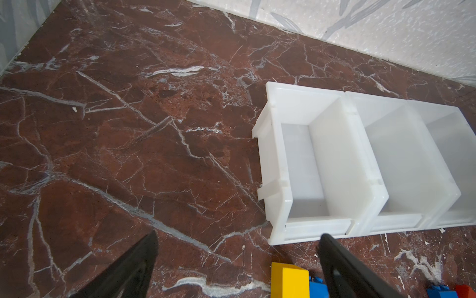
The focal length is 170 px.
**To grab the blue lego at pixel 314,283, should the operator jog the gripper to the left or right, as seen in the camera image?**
right

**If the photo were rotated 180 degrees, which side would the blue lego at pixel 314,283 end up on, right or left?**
left

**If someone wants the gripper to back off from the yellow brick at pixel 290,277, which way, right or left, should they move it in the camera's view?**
left

